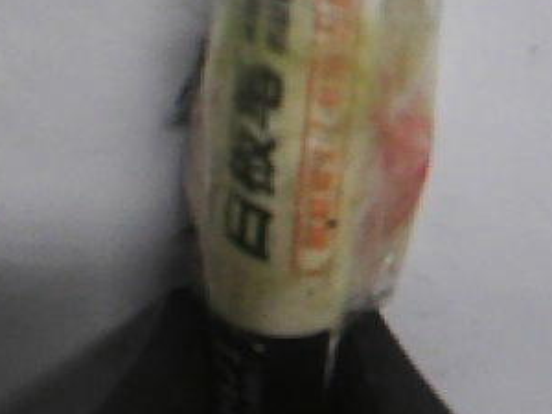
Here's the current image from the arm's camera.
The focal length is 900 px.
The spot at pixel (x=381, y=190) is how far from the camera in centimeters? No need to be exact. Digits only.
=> 11
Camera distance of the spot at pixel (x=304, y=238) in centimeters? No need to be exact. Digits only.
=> 9
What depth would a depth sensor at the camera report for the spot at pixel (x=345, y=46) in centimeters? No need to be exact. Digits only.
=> 9
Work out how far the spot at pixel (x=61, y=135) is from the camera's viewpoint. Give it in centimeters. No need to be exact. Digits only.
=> 11
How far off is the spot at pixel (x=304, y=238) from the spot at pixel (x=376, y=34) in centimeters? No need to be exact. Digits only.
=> 2
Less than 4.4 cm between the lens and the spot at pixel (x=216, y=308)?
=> No.
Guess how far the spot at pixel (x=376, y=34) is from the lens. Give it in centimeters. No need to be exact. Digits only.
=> 9
